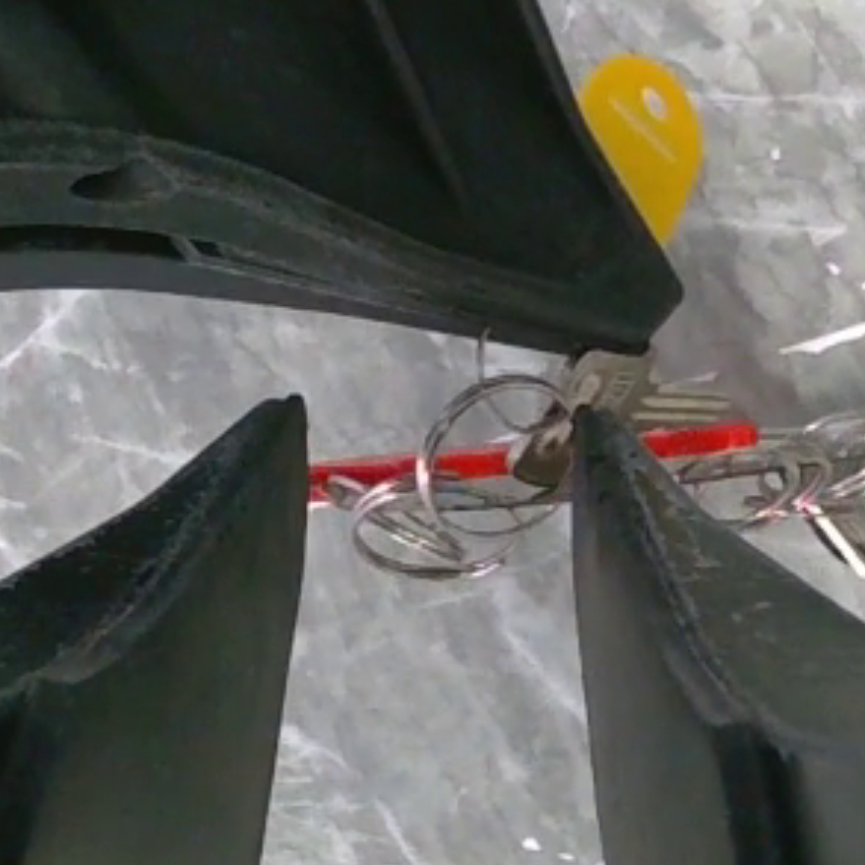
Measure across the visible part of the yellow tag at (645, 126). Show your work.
True size ~ 2.3 cm
Opposite edges: (607, 62), (689, 198)
Size in pixels = sqrt((689 - 607)**2 + (198 - 62)**2) = 159 px
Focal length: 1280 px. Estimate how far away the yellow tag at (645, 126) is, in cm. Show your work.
Depth = focal length * true size / size in pixels = 1280 * 2.3 / 159 = 18.5 cm
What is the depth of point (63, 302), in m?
0.41
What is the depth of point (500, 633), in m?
0.33
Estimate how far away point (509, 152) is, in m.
0.16
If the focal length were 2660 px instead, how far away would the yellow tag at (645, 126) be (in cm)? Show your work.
Depth = focal length * true size / size in pixels = 2660 * 2.3 / 159 = 38.5 cm
